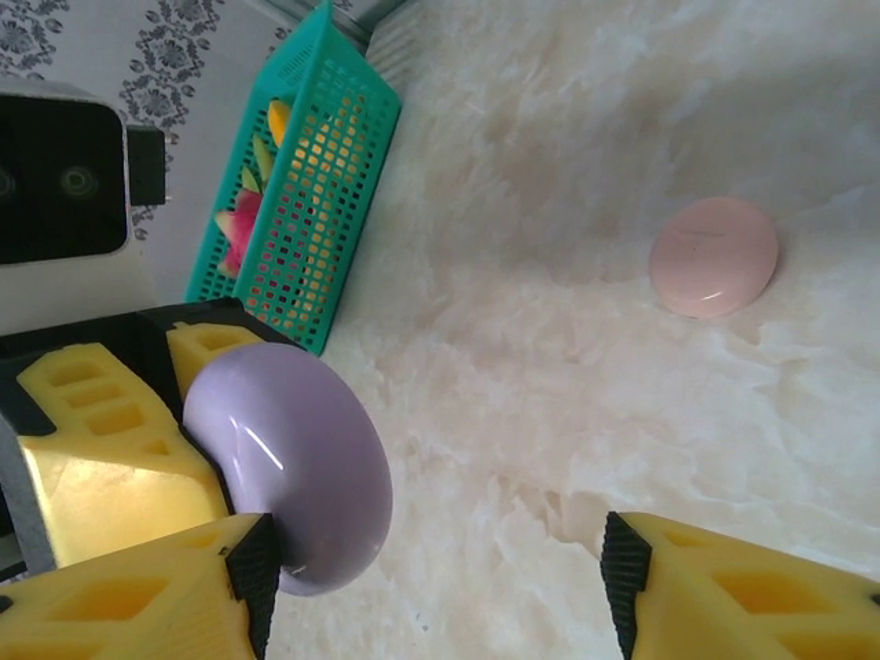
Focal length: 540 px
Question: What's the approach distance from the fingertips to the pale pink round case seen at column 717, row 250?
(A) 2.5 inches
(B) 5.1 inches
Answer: (B)

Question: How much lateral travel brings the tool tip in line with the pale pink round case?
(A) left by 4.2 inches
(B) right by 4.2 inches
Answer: (B)

